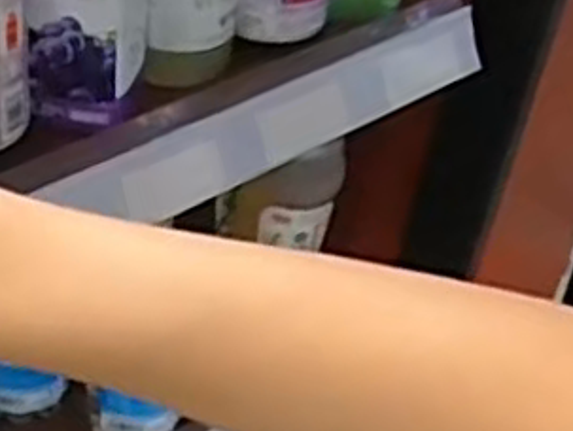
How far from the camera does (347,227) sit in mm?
938

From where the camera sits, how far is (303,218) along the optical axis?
0.90 m

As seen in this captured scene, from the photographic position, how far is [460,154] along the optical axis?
870mm

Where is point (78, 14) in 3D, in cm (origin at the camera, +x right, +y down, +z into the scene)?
(-10.1, -9.8, 55.4)

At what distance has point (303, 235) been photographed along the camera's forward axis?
906mm

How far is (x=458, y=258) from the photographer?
0.89 meters

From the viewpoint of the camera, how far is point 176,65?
0.63 metres

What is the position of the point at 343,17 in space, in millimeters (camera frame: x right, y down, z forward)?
(34, -119, 705)

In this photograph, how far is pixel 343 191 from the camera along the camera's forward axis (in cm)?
93.0

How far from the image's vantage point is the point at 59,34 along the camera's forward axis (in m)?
0.56

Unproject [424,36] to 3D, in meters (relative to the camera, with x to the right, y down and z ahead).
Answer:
(0.086, -0.113, 0.742)

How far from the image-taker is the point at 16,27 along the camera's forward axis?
0.53m
